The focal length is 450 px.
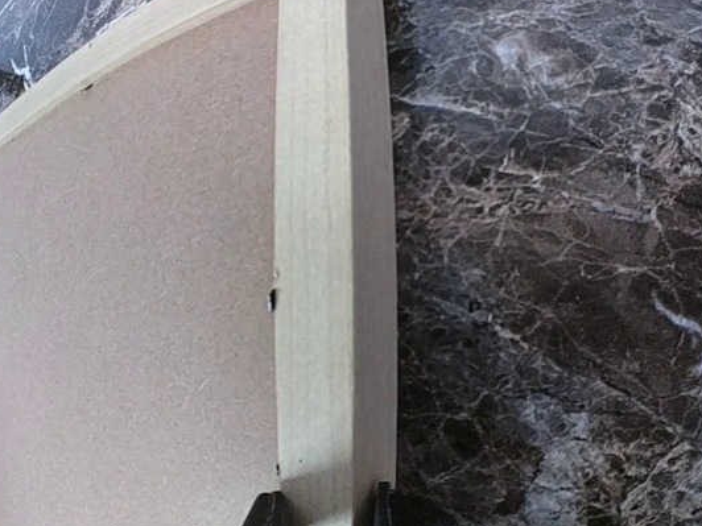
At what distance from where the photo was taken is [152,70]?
0.143 m

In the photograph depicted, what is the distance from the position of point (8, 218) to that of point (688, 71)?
0.277 meters

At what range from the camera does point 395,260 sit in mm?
105

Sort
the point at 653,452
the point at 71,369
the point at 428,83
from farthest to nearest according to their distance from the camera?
the point at 71,369, the point at 428,83, the point at 653,452

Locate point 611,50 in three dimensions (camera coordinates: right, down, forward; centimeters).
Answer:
(6.2, -5.0, 8.7)

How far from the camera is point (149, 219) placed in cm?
13.5

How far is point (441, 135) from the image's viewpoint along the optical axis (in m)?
0.105

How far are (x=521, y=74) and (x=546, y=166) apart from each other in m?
0.024

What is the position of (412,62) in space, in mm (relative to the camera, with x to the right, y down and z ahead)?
(16, -52, 109)

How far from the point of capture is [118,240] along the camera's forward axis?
0.142 meters

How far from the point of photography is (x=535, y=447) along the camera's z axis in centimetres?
9.0

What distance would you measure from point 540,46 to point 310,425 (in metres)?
0.102

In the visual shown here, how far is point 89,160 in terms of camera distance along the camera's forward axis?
6.09 inches

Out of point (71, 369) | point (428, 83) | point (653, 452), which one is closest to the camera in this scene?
point (653, 452)

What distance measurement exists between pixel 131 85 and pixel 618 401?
0.182 meters

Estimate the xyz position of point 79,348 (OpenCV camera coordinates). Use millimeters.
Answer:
(-103, 32, 148)

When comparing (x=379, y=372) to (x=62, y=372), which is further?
(x=62, y=372)

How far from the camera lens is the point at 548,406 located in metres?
0.090

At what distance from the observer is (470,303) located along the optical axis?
0.100 metres

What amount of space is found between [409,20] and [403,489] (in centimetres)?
12.3

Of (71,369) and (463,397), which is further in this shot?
(71,369)

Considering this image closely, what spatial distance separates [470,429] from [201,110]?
0.388 ft
